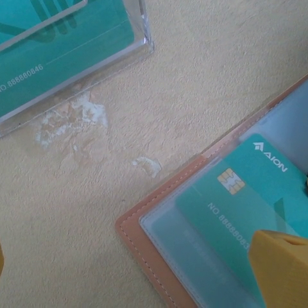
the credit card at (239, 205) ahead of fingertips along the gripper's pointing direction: 2.5 cm
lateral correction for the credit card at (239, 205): right: 5.4 cm
